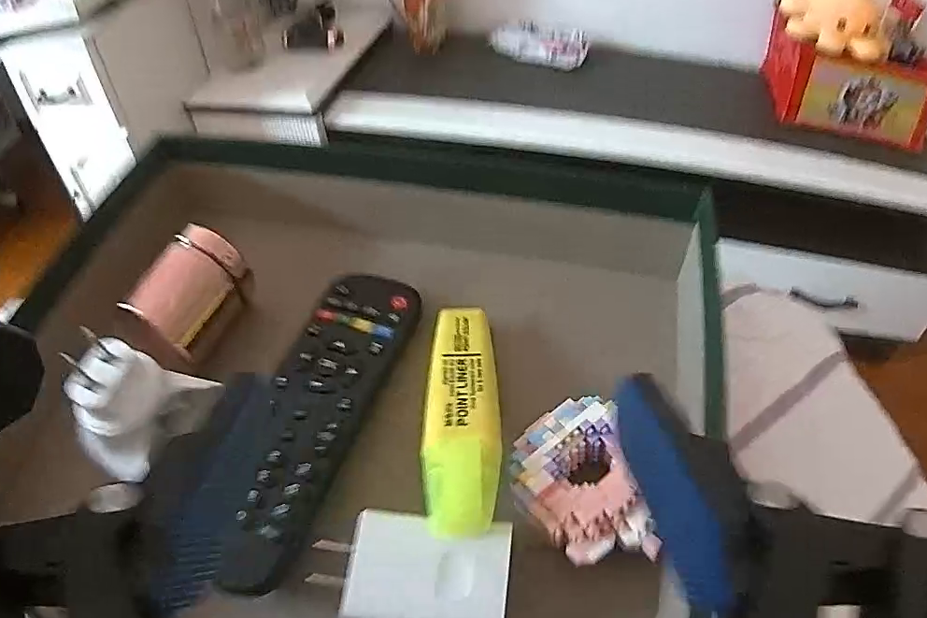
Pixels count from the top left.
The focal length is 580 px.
width check, the yellow highlighter located at (459, 417) vs 0.5 inches: is it wider
Yes
What's the 3D distance the black remote located at (324, 417) to the low dark-topped cabinet located at (636, 105) in inches? Number only.
34.2
Is the white charger located at (425, 577) nearer to the camera than the black remote located at (324, 417), or the other way round?
white charger
farther from camera: the low dark-topped cabinet located at (636, 105) or the rose-gold canister located at (189, 291)?
low dark-topped cabinet
distance from camera to the yellow highlighter located at (459, 417) in inches? Number only.
7.4
Which one is closer to the lens, the shallow dark-rimmed tray located at (692, 305) or the white plug adapter located at (119, 403), in this image?
white plug adapter
